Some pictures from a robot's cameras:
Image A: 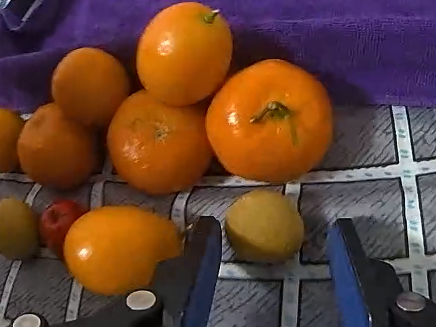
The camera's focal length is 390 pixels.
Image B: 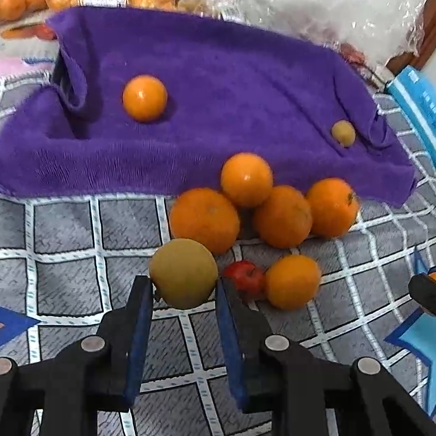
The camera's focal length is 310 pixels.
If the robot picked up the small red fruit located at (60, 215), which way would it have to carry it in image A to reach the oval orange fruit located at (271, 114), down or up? Up.
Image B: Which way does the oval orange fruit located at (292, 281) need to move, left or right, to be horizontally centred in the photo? Left.
